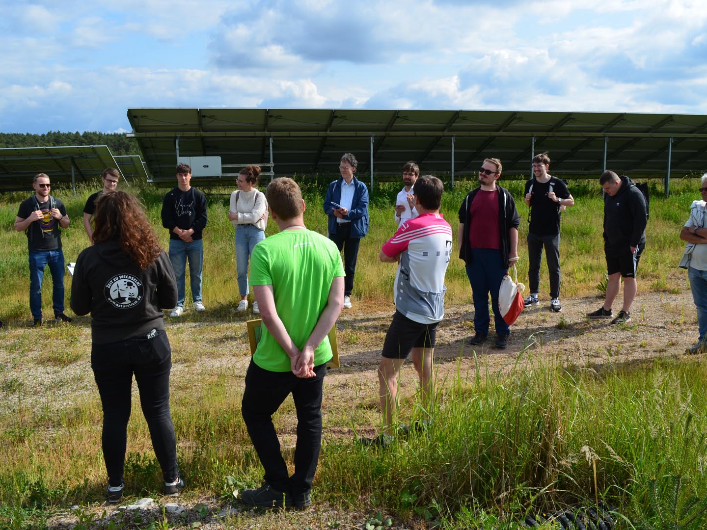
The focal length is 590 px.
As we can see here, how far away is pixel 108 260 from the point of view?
11.6 ft

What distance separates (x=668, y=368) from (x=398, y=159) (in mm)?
13998

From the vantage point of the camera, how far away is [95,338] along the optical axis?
11.7 feet

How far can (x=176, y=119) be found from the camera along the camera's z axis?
49.5 ft

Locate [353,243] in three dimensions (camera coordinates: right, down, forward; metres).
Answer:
(0.00, -0.32, 8.88)

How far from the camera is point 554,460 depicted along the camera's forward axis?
11.7ft

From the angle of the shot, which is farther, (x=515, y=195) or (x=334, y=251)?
(x=515, y=195)

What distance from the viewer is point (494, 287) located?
705cm

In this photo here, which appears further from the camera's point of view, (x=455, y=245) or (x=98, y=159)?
(x=98, y=159)

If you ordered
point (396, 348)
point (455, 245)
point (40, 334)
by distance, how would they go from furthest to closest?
point (455, 245) > point (40, 334) > point (396, 348)

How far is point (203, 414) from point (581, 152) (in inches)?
699

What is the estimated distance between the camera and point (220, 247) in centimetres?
1210

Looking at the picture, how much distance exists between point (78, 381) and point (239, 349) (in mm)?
1826

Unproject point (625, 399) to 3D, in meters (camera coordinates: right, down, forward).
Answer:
(1.92, 0.95, 4.14)

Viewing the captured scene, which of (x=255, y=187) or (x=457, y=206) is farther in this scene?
(x=457, y=206)

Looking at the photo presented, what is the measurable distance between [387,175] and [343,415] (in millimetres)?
14732

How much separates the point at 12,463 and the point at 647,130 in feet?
65.0

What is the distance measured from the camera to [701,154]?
20.7 metres

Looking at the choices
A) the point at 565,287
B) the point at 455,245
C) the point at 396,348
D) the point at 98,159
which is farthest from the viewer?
the point at 98,159

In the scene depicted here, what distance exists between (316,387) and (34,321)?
6.60m

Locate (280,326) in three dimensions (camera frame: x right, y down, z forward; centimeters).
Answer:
(-41, 35, 333)

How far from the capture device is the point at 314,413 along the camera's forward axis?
3.53 m

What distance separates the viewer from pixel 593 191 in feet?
61.6
